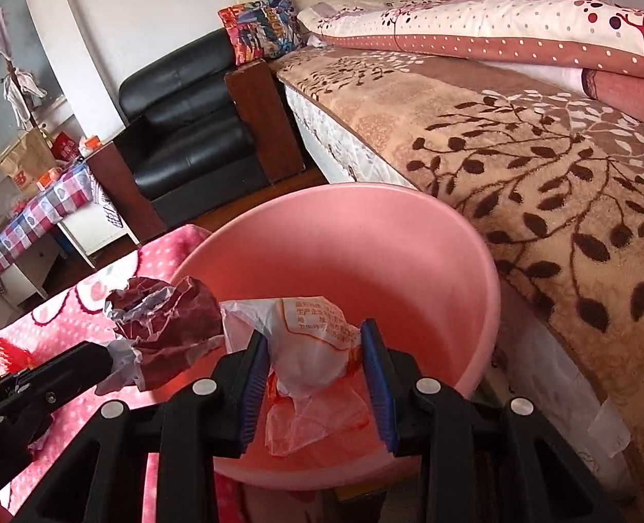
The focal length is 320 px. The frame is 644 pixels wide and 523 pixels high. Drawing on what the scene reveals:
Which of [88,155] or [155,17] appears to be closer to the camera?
[88,155]

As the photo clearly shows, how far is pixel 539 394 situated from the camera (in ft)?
0.717

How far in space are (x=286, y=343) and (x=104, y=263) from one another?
177.3 centimetres

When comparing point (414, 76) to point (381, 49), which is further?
point (381, 49)

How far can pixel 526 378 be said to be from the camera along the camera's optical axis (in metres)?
0.239

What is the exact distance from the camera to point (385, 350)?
0.099m

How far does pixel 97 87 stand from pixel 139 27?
1.451 feet

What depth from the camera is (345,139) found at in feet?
1.947

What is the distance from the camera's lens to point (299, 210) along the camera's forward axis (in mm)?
266

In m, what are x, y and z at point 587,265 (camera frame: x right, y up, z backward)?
(0.173, -0.005, -0.152)

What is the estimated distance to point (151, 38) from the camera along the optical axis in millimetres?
1320

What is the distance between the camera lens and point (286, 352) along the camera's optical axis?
0.110 m

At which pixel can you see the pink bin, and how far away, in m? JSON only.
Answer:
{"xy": [423, 229], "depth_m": 0.223}

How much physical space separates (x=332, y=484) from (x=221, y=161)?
4.313 feet

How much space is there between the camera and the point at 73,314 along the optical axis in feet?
0.986

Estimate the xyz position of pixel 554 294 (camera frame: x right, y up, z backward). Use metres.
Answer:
(0.152, -0.023, -0.165)

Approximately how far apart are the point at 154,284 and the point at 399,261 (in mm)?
192

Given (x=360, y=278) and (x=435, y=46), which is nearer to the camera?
(x=360, y=278)
